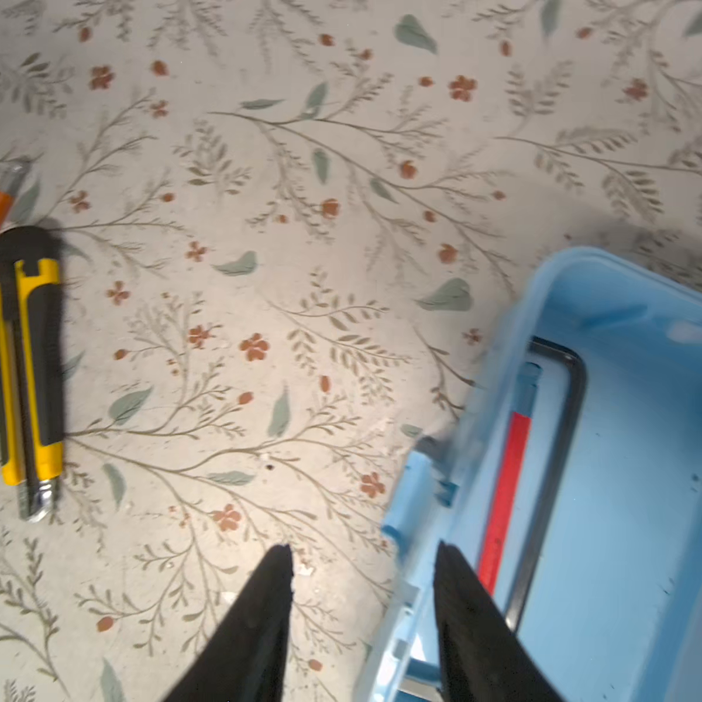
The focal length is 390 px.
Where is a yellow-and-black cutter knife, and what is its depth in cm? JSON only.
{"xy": [20, 264], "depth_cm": 23.4}
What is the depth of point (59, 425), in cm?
23.8
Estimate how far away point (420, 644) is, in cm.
22.1
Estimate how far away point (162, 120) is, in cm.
25.5
